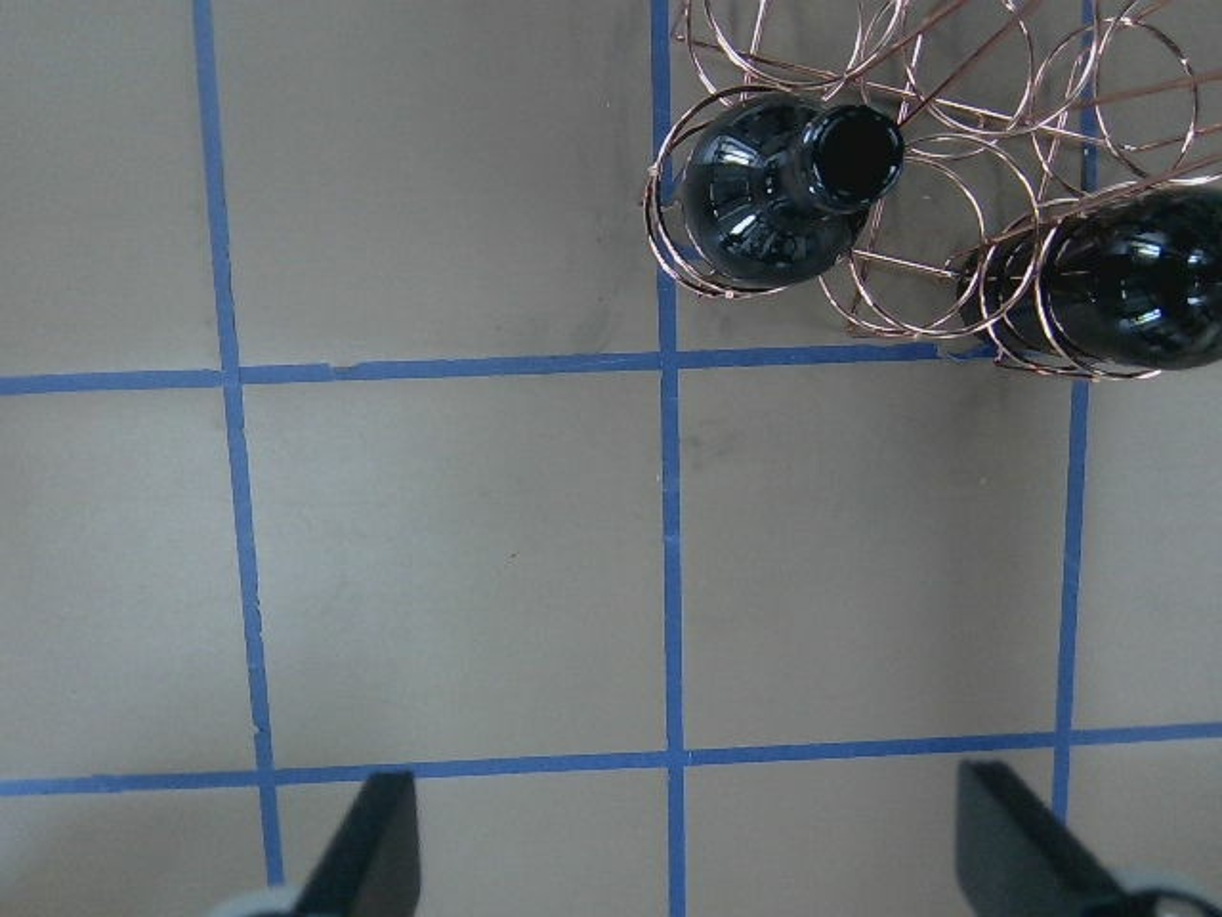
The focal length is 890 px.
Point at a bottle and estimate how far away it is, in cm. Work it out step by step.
Pixel: (774, 220)
Edge pixels: (704, 128), (858, 232)
Size in pixels = √((858 − 704)² + (232 − 128)²) = 186 px
True size ≈ 7.1 cm
Distance = focal length × true size ÷ size in pixels = 890 × 7.1 ÷ 186 = 34.0 cm
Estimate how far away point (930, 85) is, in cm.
48.2
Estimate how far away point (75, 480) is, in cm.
50.0
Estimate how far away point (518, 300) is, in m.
0.49
